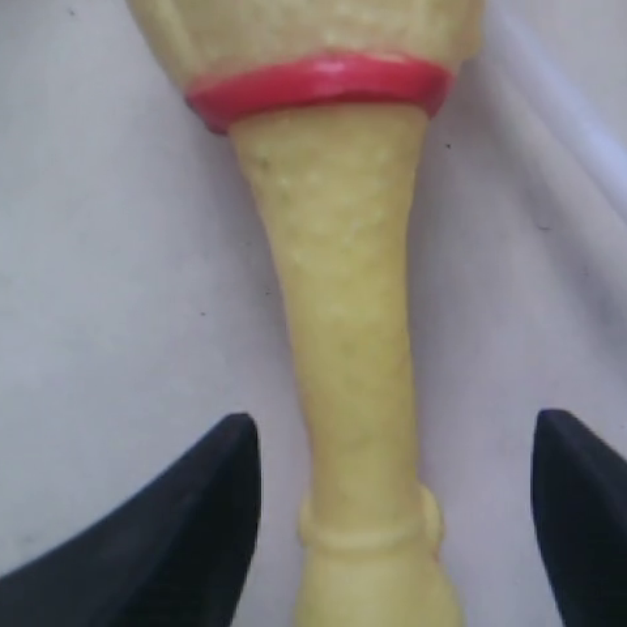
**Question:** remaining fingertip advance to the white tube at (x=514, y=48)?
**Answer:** 103 millimeters

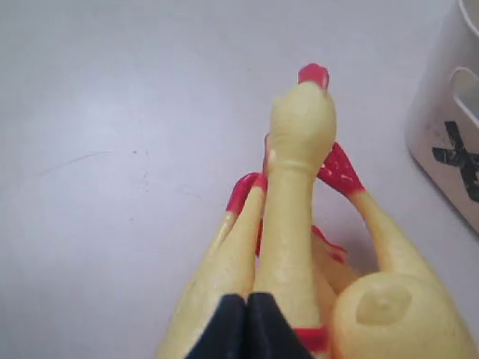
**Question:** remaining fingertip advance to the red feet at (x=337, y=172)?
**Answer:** 200 millimeters

